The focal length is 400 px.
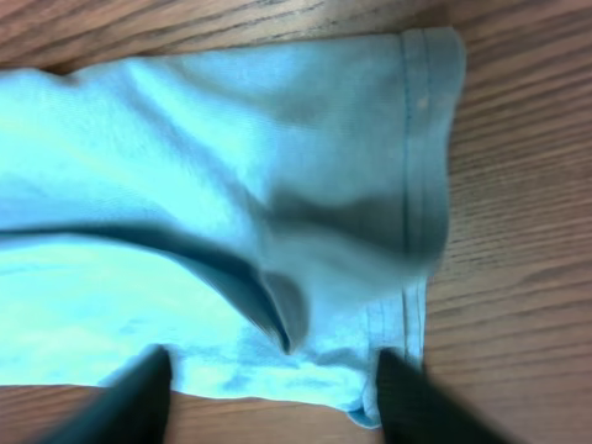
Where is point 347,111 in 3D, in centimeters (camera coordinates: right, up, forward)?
(1.8, 3.9, 14.2)

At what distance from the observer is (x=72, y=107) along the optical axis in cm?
15.4

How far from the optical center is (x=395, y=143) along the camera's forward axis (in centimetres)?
14.5

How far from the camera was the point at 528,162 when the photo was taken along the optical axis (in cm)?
14.7

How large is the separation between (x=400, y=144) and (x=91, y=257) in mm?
149

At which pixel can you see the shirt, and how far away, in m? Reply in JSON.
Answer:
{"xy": [130, 185], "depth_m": 0.168}

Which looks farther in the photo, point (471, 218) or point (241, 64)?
point (471, 218)

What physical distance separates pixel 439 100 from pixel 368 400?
150 millimetres

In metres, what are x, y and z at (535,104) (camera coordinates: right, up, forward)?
(0.080, 0.039, 0.137)

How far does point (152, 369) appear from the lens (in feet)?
0.25

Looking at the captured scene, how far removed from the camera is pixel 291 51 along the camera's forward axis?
0.14 metres

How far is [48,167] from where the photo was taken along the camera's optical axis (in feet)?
0.56

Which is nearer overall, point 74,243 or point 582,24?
point 582,24

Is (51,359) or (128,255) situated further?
(51,359)

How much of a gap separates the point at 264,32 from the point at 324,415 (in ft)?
0.68

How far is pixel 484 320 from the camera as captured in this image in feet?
0.61

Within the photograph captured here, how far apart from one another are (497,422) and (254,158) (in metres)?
0.19

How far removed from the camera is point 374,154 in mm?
148
